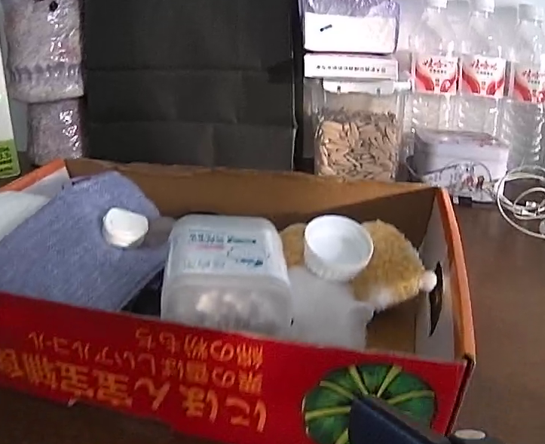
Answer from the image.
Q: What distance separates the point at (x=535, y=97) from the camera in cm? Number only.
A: 62.9
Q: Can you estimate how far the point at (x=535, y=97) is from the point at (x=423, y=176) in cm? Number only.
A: 19.4
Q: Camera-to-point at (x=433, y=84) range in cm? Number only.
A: 64.7
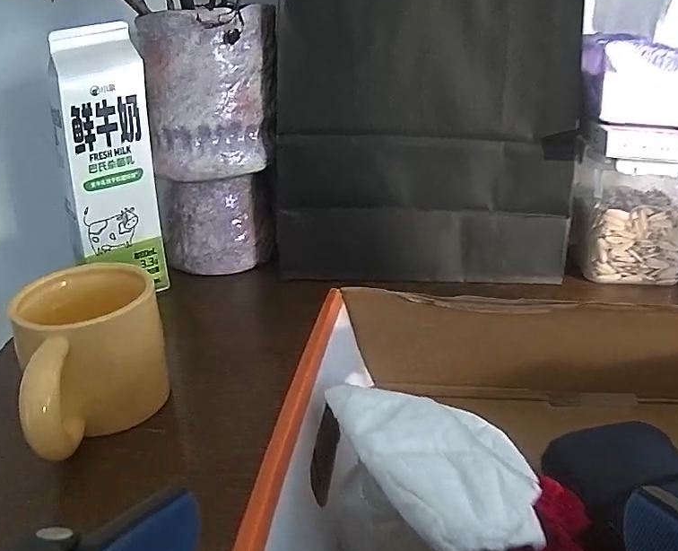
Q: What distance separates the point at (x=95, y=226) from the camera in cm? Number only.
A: 52.8
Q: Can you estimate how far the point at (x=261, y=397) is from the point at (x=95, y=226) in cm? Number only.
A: 22.0
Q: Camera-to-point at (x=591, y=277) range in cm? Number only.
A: 57.7
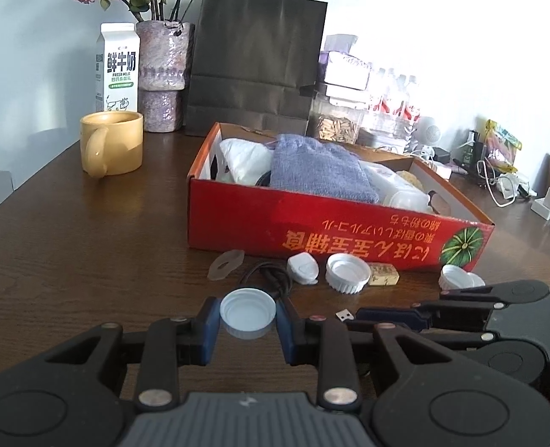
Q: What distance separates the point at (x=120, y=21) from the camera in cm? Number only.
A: 56.4
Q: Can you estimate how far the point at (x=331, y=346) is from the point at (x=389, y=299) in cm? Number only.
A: 21.0
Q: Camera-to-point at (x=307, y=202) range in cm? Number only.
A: 26.3
